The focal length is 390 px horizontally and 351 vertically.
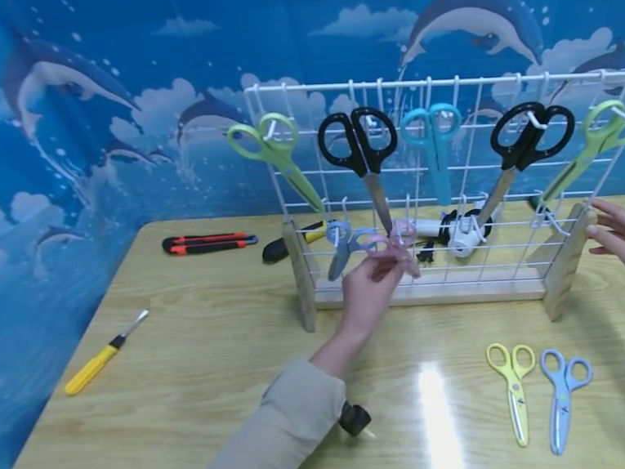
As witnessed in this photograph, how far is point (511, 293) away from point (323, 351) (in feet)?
1.024

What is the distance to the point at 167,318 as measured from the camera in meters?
0.636

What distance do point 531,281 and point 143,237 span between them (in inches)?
26.15

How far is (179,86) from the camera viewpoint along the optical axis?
1.943ft

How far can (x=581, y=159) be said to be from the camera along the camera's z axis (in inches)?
13.06

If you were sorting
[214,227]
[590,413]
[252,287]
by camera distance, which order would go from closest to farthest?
1. [590,413]
2. [252,287]
3. [214,227]

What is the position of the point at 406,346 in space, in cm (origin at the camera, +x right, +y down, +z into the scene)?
(13.1, 17.4, 52.9)

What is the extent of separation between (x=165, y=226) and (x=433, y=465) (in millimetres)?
612

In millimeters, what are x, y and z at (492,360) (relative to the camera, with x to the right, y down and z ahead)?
(237, 187, 485)

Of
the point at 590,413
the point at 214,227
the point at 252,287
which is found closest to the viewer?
the point at 590,413

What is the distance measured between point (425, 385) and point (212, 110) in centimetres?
52.9

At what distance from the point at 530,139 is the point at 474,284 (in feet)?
0.937

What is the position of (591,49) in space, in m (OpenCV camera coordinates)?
(0.391, -0.289, 0.485)

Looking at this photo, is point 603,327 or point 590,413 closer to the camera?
point 590,413

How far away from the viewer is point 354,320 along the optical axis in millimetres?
421

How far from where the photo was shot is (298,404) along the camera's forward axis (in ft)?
1.243

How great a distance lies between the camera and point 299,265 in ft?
1.647

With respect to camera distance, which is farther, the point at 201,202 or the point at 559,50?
the point at 201,202

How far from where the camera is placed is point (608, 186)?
2.137 feet

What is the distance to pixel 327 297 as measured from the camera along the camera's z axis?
592 mm

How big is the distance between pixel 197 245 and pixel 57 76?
0.324 m

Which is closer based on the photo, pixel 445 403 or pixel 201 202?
pixel 445 403

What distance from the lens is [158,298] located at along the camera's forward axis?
664 mm
